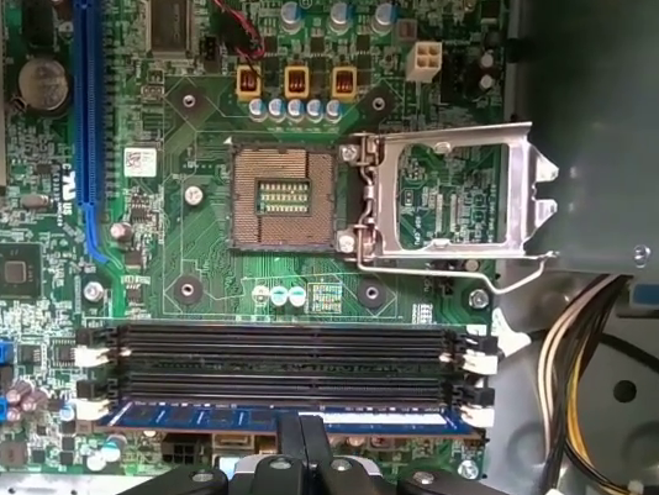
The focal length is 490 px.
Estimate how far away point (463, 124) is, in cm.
19.0
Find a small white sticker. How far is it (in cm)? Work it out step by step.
Position in the image: (138, 158)
Edge pixels: (125, 162), (156, 162)
Size in pixels = 156 - 125 = 31 px
Physical size: about 1.2 cm
Depth = focal length * physical size / size in pixels = 490 * 1.2 / 31 = 19.0 cm
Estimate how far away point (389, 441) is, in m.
0.20
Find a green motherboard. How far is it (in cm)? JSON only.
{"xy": [230, 193], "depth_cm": 19.3}
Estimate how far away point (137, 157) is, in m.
0.19
